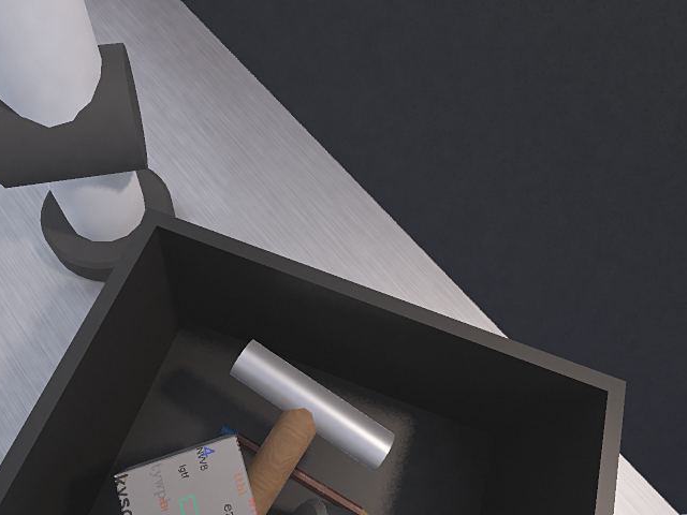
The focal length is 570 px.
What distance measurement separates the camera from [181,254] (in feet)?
1.192

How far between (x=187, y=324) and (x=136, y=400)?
0.079 m

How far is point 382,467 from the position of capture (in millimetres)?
457

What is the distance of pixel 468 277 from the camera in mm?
960

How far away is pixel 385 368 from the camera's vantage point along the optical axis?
42.5cm

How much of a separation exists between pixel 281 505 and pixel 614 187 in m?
0.482

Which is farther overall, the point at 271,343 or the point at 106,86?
the point at 271,343

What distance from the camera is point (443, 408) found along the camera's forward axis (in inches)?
18.17

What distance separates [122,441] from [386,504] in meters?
0.211

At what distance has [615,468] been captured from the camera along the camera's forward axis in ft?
1.035

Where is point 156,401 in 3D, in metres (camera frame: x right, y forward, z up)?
(-0.152, 0.451, -0.117)

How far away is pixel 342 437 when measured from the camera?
0.353 meters

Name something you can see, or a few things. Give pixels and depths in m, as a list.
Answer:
- hammer [302, 423]: 0.352 m

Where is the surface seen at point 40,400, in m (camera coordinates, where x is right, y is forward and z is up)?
(-0.156, 0.283, -0.074)

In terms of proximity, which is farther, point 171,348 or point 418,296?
point 418,296

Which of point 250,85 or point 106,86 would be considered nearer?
point 106,86

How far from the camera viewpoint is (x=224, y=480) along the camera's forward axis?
0.301 m

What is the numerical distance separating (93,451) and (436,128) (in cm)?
61.5
